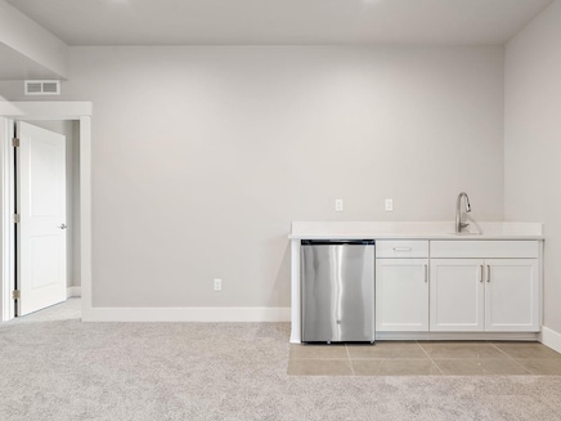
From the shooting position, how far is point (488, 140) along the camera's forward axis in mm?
3646

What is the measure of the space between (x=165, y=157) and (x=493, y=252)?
3.05 meters

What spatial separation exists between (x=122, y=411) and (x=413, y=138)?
317 cm

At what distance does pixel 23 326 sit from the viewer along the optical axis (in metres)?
3.77

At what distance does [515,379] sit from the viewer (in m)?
2.32

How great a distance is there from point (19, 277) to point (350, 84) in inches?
148

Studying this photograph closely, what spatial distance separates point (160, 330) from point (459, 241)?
8.78ft

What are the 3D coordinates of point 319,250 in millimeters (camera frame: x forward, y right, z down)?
(3124, 322, 321)

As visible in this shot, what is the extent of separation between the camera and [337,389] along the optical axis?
2.24 meters

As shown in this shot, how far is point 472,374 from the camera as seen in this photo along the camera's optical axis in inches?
95.0

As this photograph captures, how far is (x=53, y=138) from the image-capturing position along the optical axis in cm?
464

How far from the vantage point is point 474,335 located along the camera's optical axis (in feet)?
10.1

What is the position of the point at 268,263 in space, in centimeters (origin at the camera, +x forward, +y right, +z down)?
(380, -11, 51)

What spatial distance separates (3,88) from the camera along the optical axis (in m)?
4.02

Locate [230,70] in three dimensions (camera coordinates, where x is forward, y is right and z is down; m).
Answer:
(3.86, -0.46, -1.34)

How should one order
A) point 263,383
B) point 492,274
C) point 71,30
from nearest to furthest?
point 263,383 → point 492,274 → point 71,30

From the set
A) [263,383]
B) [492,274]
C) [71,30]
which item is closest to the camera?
[263,383]

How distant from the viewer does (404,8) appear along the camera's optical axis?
303cm

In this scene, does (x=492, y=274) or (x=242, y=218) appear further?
(x=242, y=218)

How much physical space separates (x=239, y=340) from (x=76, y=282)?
305cm

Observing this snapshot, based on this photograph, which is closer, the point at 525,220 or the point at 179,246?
the point at 525,220

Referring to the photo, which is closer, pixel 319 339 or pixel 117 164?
pixel 319 339

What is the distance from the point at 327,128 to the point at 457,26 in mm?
1391
